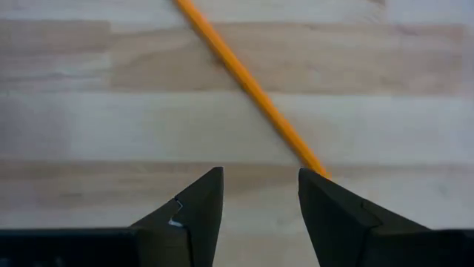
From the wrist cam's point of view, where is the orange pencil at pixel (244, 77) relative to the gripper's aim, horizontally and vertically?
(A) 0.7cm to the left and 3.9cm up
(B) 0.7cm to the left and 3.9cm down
A
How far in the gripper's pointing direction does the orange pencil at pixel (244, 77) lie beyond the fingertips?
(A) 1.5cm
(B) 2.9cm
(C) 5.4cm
C
